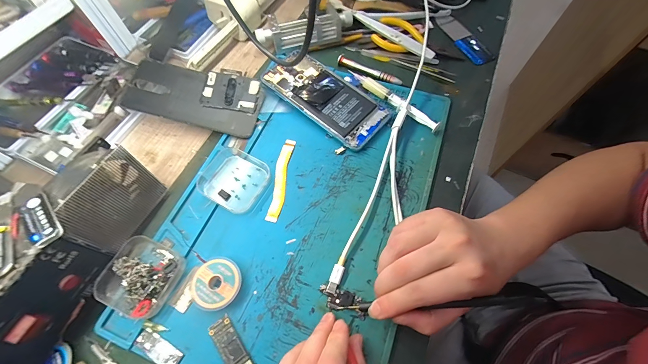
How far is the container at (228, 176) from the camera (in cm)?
31.1
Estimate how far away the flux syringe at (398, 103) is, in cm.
35.2
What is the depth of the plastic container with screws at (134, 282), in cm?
25.9
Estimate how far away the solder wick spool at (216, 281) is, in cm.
26.1
